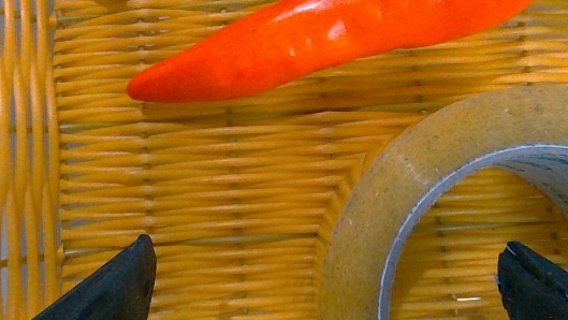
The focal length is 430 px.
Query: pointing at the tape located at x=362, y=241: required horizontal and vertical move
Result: right: 0.4in, up: 0.2in
